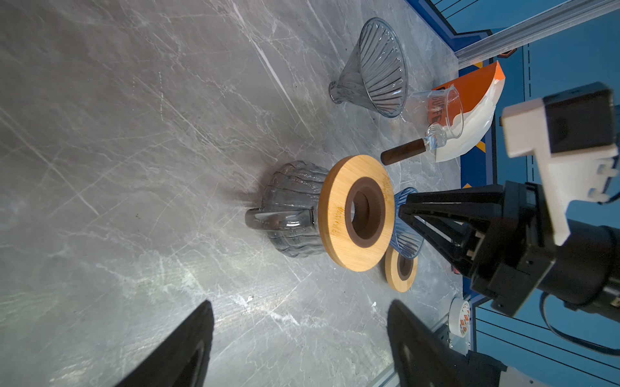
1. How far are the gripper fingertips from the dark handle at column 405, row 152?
308 millimeters
